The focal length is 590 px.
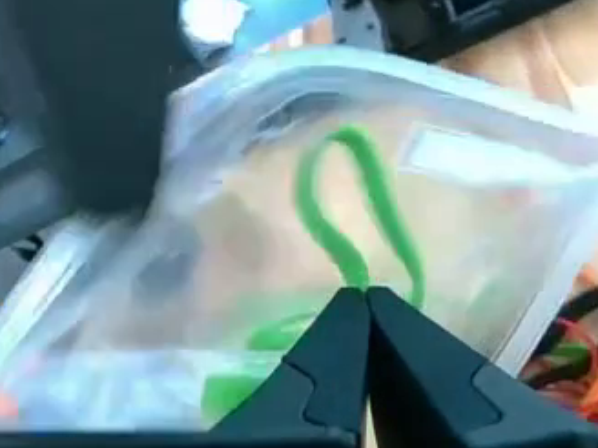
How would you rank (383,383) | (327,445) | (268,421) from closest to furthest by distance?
(327,445), (268,421), (383,383)

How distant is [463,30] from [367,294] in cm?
44.0

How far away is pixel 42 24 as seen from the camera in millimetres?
76

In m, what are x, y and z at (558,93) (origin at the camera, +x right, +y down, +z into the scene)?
(0.184, -0.093, 0.412)

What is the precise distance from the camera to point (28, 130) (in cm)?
8.0

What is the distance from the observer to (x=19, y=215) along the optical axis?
187.5 cm

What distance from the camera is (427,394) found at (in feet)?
0.219

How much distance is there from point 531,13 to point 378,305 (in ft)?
1.490

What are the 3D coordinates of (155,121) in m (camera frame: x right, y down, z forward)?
(-0.020, -0.014, 0.082)

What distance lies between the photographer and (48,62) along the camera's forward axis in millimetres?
77

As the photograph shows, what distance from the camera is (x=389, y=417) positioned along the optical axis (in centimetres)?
8.4

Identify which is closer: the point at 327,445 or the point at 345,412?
the point at 327,445

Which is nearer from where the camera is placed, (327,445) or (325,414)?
(327,445)

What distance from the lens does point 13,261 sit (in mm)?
2601

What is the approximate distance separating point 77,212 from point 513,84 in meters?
0.423

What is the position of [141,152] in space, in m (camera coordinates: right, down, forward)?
(-0.021, -0.010, 0.081)

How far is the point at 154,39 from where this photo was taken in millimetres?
81

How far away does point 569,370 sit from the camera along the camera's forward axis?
0.922ft

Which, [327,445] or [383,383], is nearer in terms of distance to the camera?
[327,445]

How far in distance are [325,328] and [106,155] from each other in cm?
3.9

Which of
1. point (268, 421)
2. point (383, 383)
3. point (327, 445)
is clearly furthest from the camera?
point (383, 383)
